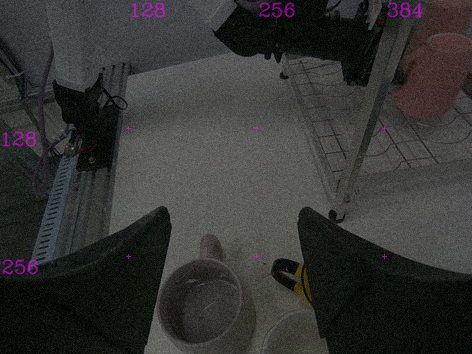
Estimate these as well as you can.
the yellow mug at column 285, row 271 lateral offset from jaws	Right by 5 centimetres
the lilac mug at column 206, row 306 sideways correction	Left by 4 centimetres
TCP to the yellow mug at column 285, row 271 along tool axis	4 centimetres
